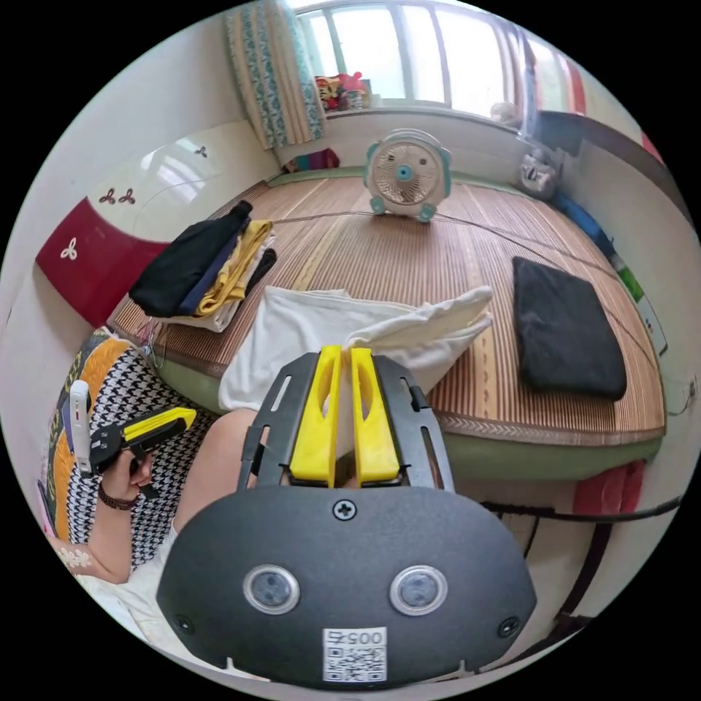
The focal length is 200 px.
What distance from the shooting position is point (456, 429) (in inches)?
11.31

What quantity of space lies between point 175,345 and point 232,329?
0.22 metres

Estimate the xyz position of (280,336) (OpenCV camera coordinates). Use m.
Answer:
(-0.150, -0.037, 0.410)

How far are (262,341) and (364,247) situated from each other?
37.4 centimetres

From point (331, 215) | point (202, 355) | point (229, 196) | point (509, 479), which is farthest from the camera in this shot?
point (229, 196)

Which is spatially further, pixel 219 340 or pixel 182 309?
pixel 219 340

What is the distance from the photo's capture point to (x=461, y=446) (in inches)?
11.20

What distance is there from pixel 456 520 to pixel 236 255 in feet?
1.79

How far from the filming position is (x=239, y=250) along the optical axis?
1.343 feet

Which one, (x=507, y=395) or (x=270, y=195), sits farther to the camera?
(x=270, y=195)

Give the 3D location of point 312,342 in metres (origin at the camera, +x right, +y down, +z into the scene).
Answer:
(-0.080, -0.023, 0.395)

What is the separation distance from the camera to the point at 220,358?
1.355ft

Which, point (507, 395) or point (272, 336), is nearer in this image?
point (507, 395)

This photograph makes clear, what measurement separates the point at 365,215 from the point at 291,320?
508 millimetres

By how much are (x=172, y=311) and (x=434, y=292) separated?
54.9 cm

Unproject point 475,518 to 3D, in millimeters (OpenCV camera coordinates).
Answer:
(34, 46, 39)

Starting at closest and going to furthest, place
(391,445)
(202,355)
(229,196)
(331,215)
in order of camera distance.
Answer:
1. (391,445)
2. (202,355)
3. (331,215)
4. (229,196)

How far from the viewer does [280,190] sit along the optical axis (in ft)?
3.40

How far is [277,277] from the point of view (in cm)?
51.4

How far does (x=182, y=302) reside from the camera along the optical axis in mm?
310

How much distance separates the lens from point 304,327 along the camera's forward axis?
1.365ft

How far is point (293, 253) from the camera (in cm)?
56.1

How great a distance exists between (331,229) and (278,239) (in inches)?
7.99
